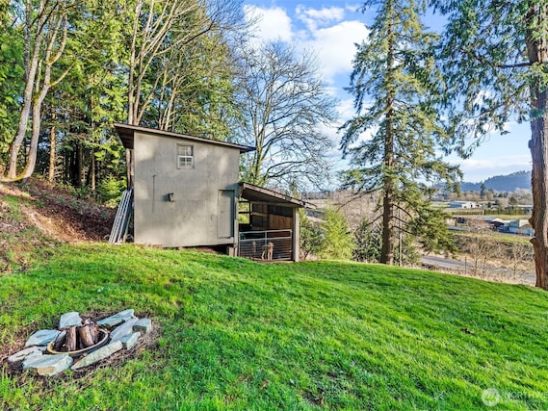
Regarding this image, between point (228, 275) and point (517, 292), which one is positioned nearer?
point (228, 275)

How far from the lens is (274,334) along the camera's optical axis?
3.66 metres

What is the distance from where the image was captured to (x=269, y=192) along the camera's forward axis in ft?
34.4

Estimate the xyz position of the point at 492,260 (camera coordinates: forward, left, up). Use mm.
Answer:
(24938, -19500, -4913)

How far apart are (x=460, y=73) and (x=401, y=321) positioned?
7.65 meters

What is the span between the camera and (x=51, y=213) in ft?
29.3

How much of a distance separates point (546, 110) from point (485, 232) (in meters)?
20.2

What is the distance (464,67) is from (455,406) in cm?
901

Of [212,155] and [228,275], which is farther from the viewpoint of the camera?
[212,155]

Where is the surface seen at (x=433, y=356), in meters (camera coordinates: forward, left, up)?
(3.61, -2.08, -1.98)

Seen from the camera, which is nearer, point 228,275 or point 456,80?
point 228,275

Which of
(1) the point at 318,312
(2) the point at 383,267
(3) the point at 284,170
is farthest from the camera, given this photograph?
(3) the point at 284,170

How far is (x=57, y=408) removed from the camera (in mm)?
2155

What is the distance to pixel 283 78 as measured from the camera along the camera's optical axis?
18.3 metres

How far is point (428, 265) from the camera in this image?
26.0 m

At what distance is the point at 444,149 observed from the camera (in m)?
9.83

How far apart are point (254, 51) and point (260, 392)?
19474 millimetres

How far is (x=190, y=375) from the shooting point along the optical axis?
2.66m

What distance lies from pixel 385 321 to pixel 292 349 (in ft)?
6.93

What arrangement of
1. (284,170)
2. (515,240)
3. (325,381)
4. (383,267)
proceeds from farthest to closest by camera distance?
(515,240), (284,170), (383,267), (325,381)

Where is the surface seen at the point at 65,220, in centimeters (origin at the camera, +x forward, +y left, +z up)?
(898, 725, -53)

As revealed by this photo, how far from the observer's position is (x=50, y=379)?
2.47 m

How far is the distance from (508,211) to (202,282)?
34.8 metres
